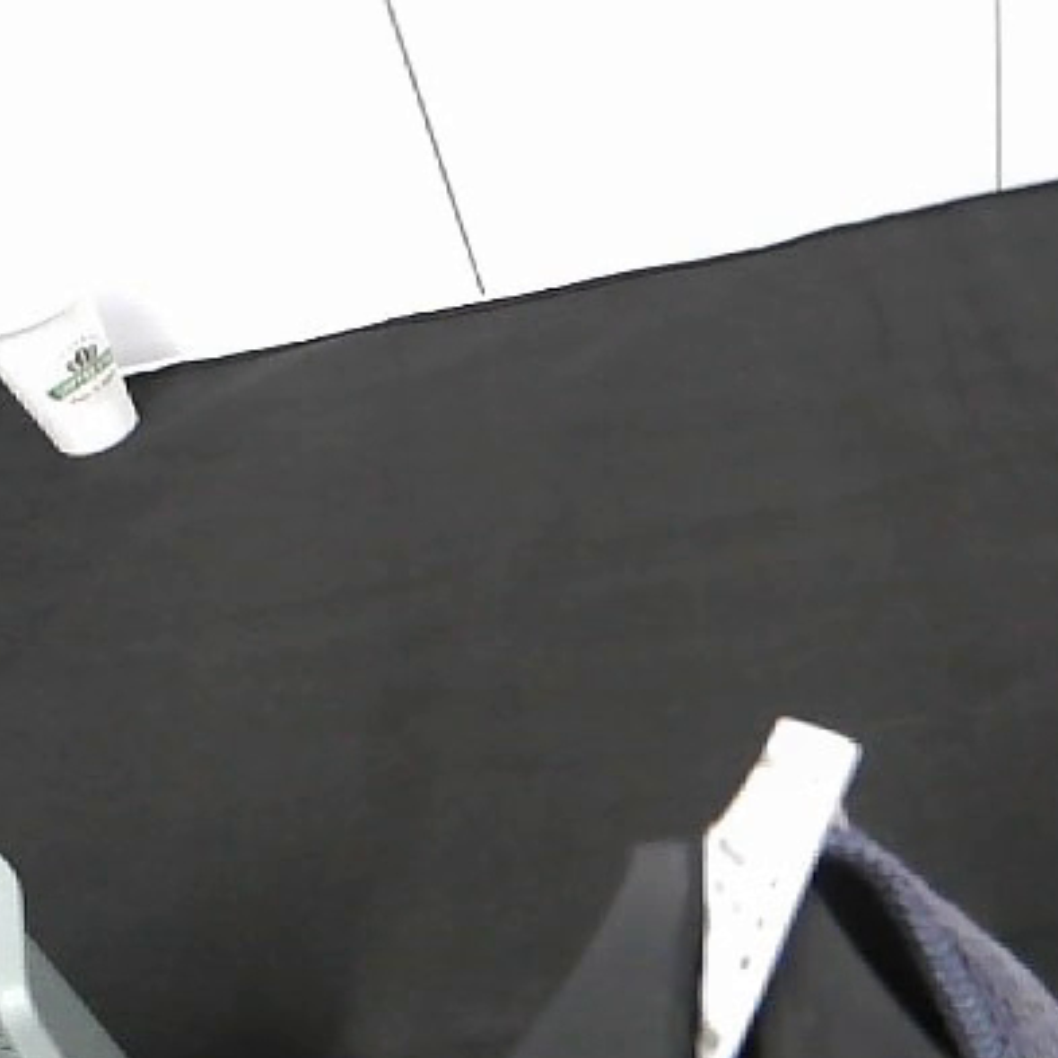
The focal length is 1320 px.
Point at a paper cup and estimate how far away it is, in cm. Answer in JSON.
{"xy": [39, 335], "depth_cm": 85.4}
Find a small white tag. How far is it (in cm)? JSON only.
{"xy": [760, 849], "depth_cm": 10.4}
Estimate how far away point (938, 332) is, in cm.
86.7
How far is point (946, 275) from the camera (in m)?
0.913
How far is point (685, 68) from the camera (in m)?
0.908
